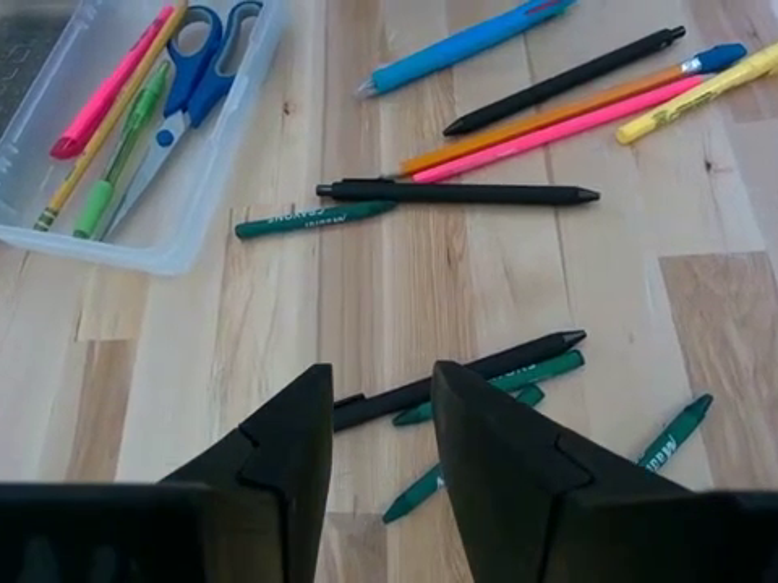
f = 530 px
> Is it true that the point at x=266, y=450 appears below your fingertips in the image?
yes
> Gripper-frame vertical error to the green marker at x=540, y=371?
down: 5.4cm
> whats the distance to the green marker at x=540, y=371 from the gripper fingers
14.5cm
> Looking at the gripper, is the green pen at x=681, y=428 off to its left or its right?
right
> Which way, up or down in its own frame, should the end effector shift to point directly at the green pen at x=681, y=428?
down
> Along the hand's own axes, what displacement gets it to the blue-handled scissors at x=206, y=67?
left: 9.5cm, up: 8.0cm, forward: 26.8cm
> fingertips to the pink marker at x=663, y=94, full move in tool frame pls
right: 16.2cm, up: 6.2cm, forward: 20.0cm
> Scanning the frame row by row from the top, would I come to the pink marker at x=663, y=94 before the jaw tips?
yes
